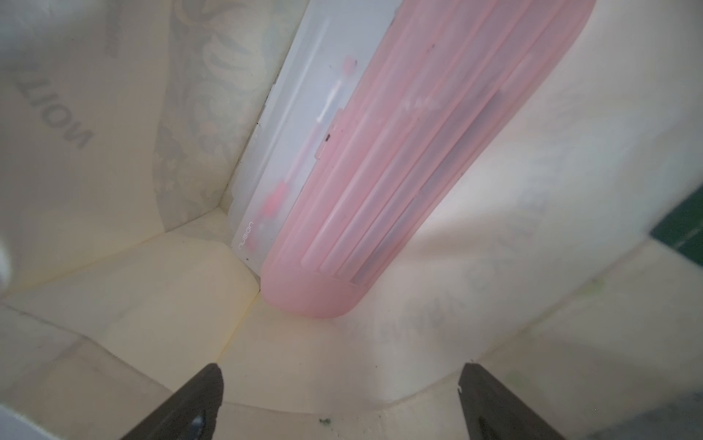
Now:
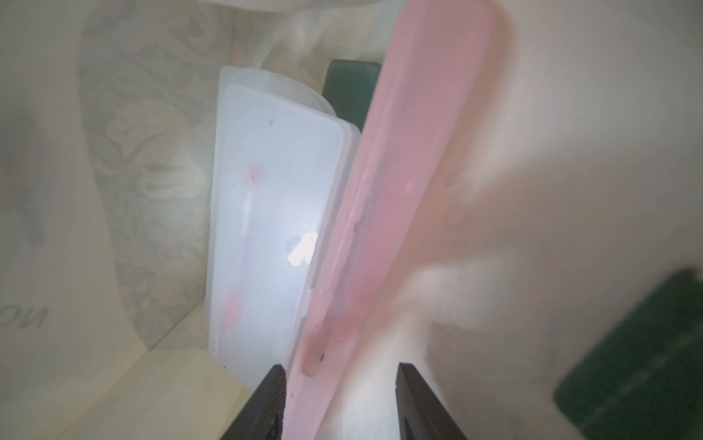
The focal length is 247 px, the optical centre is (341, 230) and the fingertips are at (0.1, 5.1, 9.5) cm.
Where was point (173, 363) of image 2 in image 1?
[193, 249]
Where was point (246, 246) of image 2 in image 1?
[315, 134]
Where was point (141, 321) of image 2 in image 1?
[163, 199]
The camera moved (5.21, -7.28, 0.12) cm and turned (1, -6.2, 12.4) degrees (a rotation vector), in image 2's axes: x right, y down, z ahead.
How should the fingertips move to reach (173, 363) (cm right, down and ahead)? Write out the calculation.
In image 1: (193, 249)
Lens distortion: small, but non-square pixels can throw off triangulation
Depth ≈ 21.4 cm
Right of the camera ≈ -14.6 cm
Down from the camera ≈ 10.8 cm
From the fingertips = (right, down, depth) - fingertips = (-14.6, 10.8, 21.4) - (0.1, 5.1, 9.5) = (-14.7, 5.7, 11.9) cm
Between the fingers? no
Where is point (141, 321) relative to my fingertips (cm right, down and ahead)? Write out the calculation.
In image 1: (163, 199)
Lens distortion: small, but non-square pixels can throw off triangulation
Depth ≈ 21.7 cm
Right of the camera ≈ -17.7 cm
Down from the camera ≈ 7.4 cm
From the fingertips = (right, down, depth) - fingertips = (-17.7, 7.4, 21.7) - (0.1, 5.1, 9.5) = (-17.8, 2.3, 12.2) cm
Between the fingers? no
